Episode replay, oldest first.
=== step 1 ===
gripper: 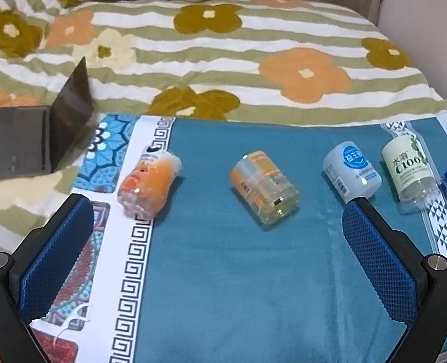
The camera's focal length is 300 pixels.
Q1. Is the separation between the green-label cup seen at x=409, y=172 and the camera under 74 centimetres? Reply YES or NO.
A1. YES

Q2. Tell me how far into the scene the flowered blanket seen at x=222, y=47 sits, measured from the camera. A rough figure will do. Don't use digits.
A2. ninety-one centimetres

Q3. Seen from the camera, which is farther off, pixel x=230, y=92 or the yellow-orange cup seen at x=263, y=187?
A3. pixel x=230, y=92

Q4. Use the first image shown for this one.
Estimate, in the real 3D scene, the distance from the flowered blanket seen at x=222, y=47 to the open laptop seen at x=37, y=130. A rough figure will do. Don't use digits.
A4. sixty-four centimetres

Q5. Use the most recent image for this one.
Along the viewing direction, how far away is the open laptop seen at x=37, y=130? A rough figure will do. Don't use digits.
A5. seventy-one centimetres

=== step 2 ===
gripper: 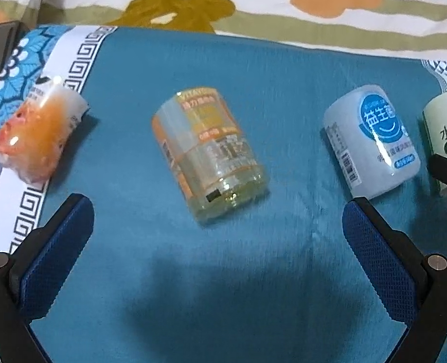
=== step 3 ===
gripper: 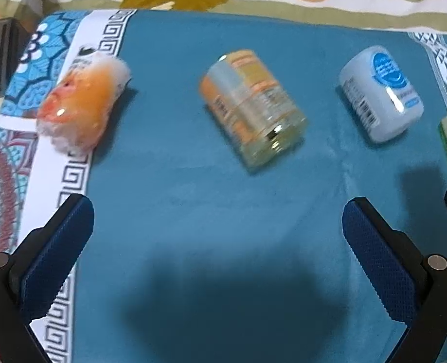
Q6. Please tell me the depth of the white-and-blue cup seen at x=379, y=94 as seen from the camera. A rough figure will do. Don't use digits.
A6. twenty-two centimetres

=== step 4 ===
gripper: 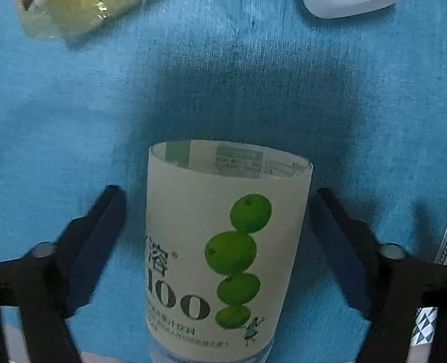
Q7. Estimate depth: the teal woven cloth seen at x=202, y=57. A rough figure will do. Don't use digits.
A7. thirteen centimetres

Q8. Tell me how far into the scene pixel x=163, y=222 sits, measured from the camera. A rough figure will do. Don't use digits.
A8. ten centimetres

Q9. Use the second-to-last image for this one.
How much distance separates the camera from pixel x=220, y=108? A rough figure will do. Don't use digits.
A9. twenty-three centimetres

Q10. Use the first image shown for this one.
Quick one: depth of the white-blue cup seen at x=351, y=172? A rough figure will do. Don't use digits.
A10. thirty-seven centimetres

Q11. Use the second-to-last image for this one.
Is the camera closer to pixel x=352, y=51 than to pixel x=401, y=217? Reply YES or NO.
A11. NO

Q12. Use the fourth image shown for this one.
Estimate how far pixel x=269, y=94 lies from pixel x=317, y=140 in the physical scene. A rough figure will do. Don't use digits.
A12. three centimetres

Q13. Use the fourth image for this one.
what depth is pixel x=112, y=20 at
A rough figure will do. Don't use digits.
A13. twelve centimetres

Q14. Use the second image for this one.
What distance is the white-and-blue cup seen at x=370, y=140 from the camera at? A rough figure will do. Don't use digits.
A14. nineteen centimetres

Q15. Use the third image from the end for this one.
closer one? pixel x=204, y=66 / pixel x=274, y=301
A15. pixel x=274, y=301

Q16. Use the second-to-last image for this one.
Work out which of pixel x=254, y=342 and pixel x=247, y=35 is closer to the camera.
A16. pixel x=254, y=342

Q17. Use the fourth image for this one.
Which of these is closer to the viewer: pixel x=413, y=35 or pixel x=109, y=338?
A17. pixel x=413, y=35

